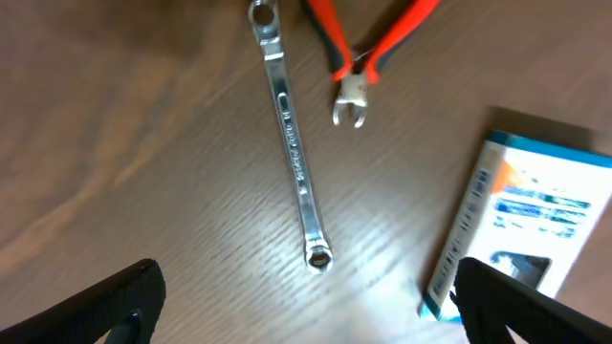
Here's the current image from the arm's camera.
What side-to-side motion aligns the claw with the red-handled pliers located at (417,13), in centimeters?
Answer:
5.8 right
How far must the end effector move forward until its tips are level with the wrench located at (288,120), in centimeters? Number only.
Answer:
10.6
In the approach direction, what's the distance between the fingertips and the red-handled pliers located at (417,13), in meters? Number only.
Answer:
0.107
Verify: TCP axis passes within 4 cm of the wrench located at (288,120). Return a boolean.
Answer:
True
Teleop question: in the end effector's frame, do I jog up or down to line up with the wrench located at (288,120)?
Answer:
up
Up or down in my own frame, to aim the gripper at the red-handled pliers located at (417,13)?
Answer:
up
